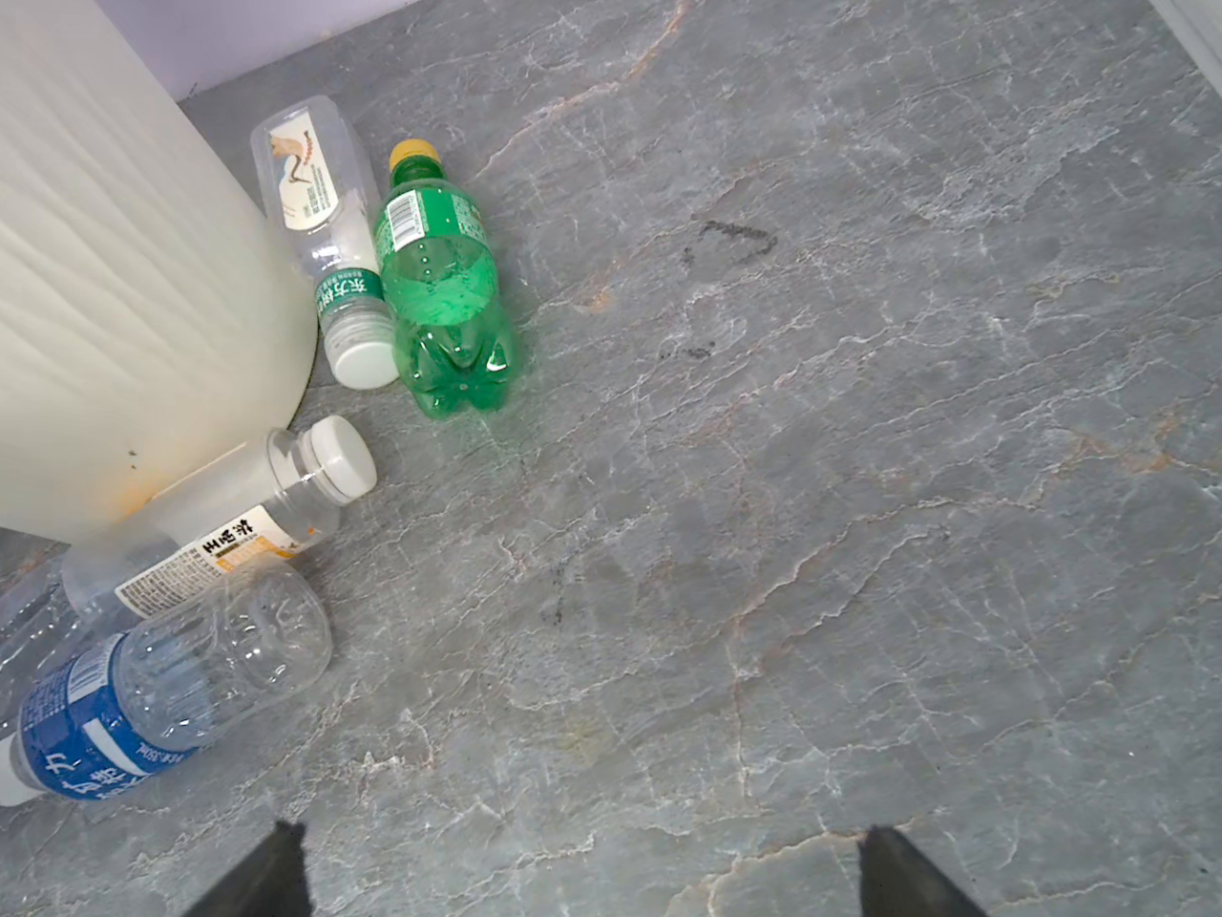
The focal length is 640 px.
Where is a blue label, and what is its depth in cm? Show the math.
Location: (91, 756)
Endpoints: (59, 669), (129, 787)
Apparent size = sqrt((129 - 59)^2 + (787 - 669)^2) = 137 px
Real size: about 5.8 cm
Distance = focal length * real size / apparent size = 640 * 5.8 / 137 = 27.1 cm
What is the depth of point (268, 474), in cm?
30.1
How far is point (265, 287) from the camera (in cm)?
35.2
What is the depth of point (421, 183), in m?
0.337
